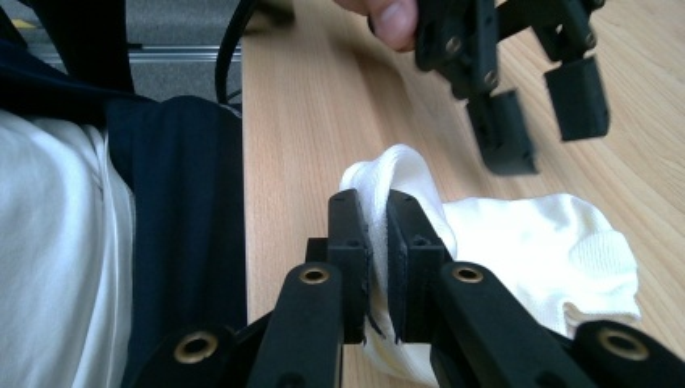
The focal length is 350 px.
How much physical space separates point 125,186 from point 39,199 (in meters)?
0.056

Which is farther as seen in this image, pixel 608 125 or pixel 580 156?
pixel 580 156

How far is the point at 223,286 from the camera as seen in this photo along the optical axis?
8.48 inches

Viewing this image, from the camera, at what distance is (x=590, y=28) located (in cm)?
16.5

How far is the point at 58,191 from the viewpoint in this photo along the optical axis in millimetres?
196

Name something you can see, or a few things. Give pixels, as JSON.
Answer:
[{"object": "white fabric", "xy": [524, 235]}]

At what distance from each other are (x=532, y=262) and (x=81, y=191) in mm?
242

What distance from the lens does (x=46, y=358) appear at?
161 mm

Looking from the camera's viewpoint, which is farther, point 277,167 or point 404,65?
point 404,65

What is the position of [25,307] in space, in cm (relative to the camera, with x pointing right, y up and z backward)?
(-14.5, -5.2, -16.0)

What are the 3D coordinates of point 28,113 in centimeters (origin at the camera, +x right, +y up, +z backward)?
(-22.2, 5.6, -24.7)

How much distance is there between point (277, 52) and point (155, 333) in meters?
0.197

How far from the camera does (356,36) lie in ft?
0.907

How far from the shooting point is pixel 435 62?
5.88 inches

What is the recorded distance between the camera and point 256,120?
0.214 metres

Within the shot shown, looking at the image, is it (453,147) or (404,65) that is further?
(404,65)

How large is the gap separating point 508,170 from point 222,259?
0.563 feet

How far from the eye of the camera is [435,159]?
0.696 feet
